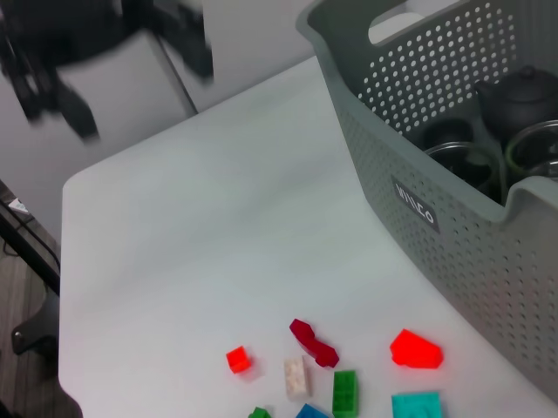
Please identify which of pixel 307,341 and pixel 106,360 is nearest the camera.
Pixel 307,341
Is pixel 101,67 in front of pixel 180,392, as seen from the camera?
No
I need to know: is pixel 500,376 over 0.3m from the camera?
Yes
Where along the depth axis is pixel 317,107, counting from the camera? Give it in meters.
0.692m
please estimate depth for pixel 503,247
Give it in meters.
0.276m
